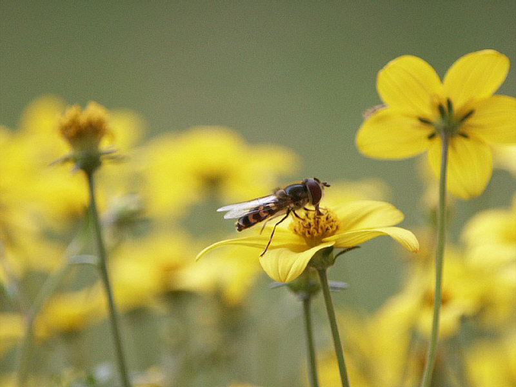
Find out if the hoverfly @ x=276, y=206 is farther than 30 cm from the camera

Nope.

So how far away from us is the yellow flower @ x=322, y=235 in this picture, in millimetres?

Approximately 126 mm.

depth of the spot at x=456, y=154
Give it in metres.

Estimated at 0.136 m.

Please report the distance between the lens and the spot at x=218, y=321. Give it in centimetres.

It's roughly 18.3 cm from the lens.

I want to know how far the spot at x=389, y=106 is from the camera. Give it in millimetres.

Somewhere near 131 mm.

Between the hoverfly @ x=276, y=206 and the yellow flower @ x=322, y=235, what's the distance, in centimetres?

About 1.2 cm.

